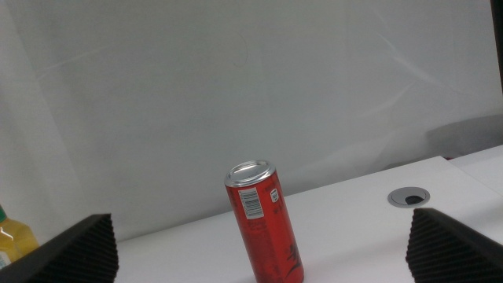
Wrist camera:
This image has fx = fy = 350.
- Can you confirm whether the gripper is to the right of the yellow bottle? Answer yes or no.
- yes
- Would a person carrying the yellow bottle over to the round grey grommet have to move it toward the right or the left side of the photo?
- right
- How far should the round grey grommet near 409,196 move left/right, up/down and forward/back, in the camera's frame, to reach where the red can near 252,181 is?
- left: 22.1 cm; up: 3.8 cm; back: 15.9 cm
